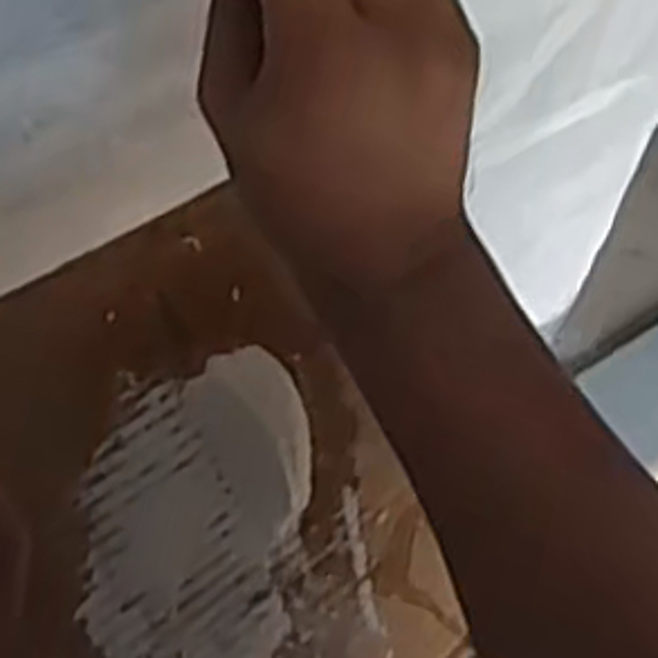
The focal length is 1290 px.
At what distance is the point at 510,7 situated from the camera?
577 mm

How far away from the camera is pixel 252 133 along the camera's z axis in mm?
375

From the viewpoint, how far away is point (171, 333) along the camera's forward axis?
0.472 meters

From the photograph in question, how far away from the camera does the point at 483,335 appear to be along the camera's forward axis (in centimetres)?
41.2

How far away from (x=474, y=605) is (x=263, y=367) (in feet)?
0.425

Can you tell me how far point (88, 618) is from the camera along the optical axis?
1.472 ft

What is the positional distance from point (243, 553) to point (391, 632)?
0.290 ft

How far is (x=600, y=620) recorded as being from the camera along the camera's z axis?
396 mm

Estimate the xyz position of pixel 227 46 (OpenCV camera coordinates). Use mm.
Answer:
(-30, -84, 376)

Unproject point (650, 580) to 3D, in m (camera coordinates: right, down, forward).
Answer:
(0.095, 0.074, 0.394)

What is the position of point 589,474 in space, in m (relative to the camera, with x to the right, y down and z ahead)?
(0.080, 0.045, 0.405)

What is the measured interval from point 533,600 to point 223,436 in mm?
137

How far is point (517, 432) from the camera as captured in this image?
409 mm

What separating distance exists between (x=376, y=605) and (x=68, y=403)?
170 mm

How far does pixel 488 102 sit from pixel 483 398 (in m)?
0.285

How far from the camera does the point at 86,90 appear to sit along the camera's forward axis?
450 millimetres

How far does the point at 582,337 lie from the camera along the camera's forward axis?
5.264ft
